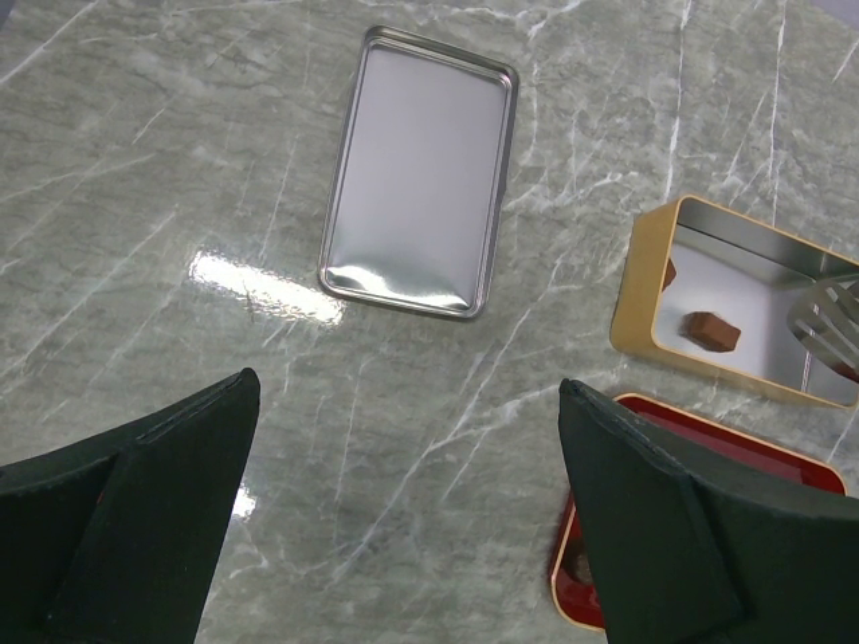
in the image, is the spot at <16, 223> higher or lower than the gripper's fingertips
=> Higher
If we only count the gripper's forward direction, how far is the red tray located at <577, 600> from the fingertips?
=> Approximately 0.7 cm
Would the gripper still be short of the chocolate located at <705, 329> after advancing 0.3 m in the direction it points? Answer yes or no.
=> No
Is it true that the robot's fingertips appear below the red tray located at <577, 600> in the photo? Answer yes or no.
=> No
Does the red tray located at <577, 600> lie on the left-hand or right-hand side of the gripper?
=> Right
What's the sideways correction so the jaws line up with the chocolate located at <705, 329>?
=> 21.9 cm to the right
